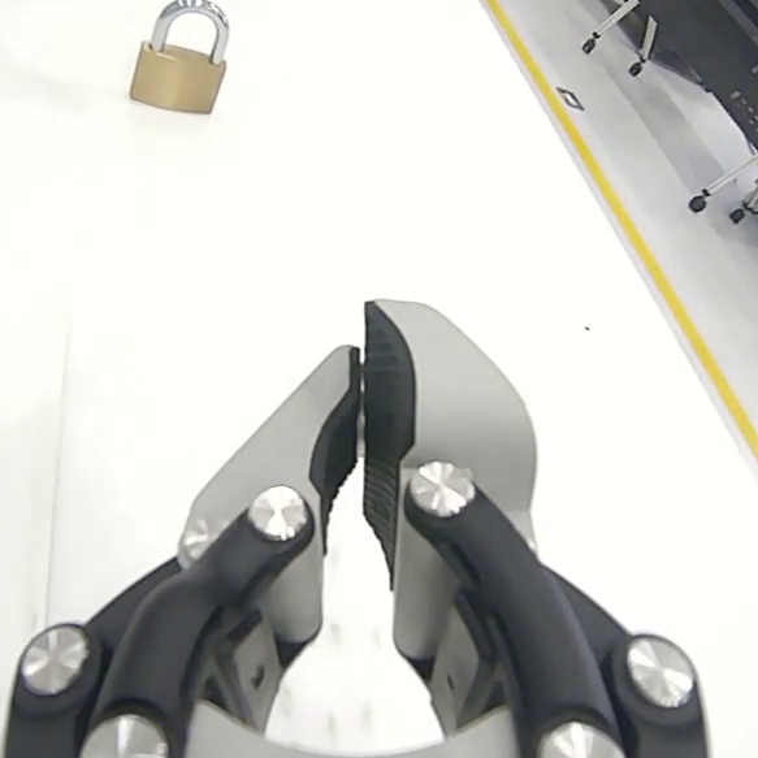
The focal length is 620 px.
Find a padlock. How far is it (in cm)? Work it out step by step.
Pixel: (169, 76)
Edges: (143, 43), (225, 64)
Size in pixels = √((225 − 143)² + (64 − 43)²) = 85 px
Physical size ≈ 4.3 cm
Depth = focal length × physical size / size in pixels = 620 × 4.3 / 85 = 31.4 cm
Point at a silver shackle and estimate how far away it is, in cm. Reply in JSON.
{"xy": [174, 9], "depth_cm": 30.0}
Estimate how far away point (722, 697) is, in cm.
30.0
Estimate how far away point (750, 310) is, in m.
2.389
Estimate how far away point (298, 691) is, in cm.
21.0
